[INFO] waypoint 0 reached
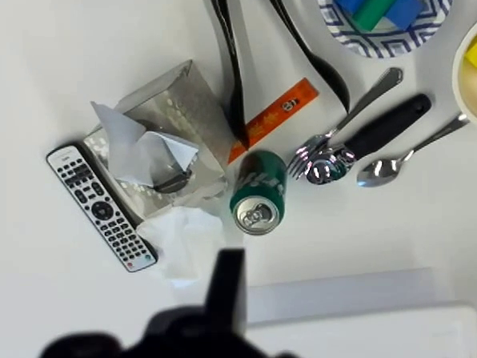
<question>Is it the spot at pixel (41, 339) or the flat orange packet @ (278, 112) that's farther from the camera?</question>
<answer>The spot at pixel (41, 339).</answer>
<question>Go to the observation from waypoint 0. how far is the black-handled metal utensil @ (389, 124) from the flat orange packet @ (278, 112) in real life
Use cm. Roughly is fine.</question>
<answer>Roughly 14 centimeters in a straight line.</answer>
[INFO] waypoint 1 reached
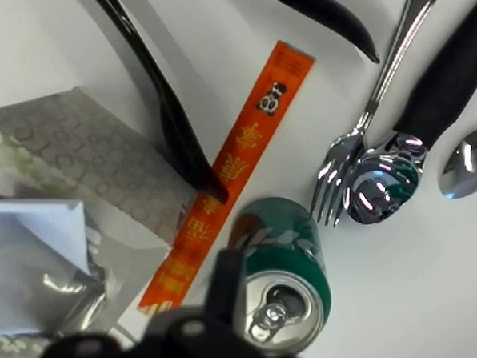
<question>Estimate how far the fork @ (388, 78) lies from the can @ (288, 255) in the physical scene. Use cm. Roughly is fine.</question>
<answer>They're about 16 centimeters apart.</answer>
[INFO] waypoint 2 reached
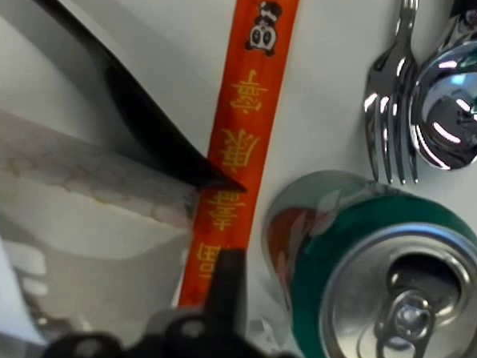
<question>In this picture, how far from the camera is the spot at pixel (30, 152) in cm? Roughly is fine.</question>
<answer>I'd estimate 17 centimeters.</answer>
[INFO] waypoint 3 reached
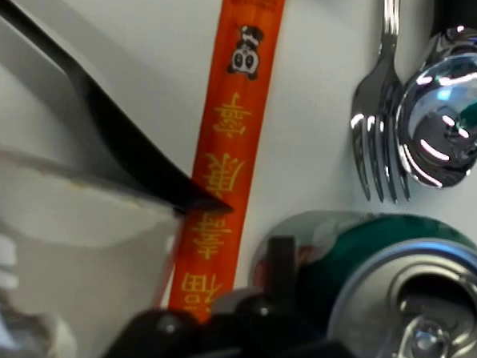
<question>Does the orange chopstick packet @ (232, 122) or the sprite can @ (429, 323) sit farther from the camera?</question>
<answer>That's the orange chopstick packet.</answer>
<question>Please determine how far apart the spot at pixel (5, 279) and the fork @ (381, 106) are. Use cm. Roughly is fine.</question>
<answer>It's about 19 centimeters.</answer>
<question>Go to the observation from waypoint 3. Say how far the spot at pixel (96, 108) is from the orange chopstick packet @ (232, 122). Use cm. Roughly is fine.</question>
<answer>Estimated: 6 centimeters.</answer>
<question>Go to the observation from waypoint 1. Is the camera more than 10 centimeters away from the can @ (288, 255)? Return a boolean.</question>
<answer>true</answer>
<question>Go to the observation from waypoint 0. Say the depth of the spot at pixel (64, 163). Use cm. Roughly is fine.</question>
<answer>The spot at pixel (64, 163) sits about 76 centimeters away.</answer>
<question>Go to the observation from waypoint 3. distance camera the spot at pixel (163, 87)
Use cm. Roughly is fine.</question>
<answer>28 centimeters or so.</answer>
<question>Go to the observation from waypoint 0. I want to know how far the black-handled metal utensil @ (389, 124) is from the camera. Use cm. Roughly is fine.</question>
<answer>Its depth is about 73 centimeters.</answer>
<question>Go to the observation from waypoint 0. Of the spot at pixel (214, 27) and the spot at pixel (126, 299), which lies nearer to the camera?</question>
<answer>The spot at pixel (214, 27) is closer.</answer>
